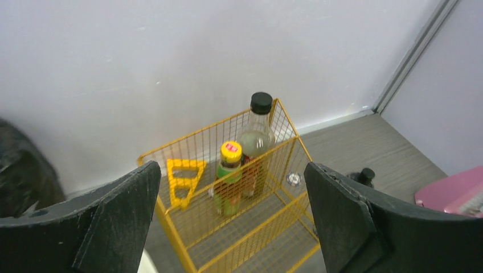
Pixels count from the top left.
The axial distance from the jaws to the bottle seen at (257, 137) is 7 in.
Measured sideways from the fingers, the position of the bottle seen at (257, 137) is 1 in right.
